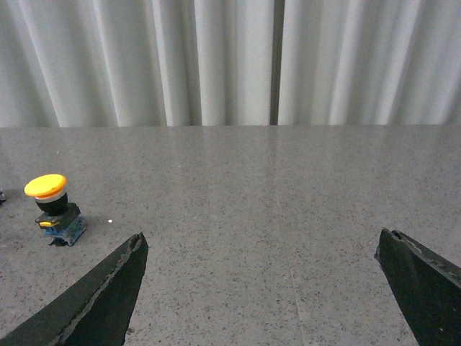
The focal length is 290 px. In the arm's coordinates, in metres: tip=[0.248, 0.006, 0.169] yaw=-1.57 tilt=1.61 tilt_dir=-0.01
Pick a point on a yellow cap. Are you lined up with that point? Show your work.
Yellow cap: pixel (45, 187)
Spot straight below the gripper: below the image
Error right in the image ≈ -0.201 m
Error up in the image ≈ 0.176 m
Image right, in the arm's axes = (cos(yaw), sin(yaw)) = (cos(-1.57), sin(-1.57)) = (0.001, -1.000)
Image up, in the arm's axes = (-sin(yaw), cos(yaw)) = (1.000, 0.001)
Move = error right · image right + error up · image up = -0.201 · (0.001, -1.000) + 0.176 · (1.000, 0.001) = (0.176, 0.201) m
Target = tip + move = (0.248, 0.006) + (0.176, 0.201) = (0.424, 0.207) m
Length of the move = √(0.176² + 0.201²) = 0.267 m
Lined up (within 0.02 m)? 0.267 ≥ 0.02, so no
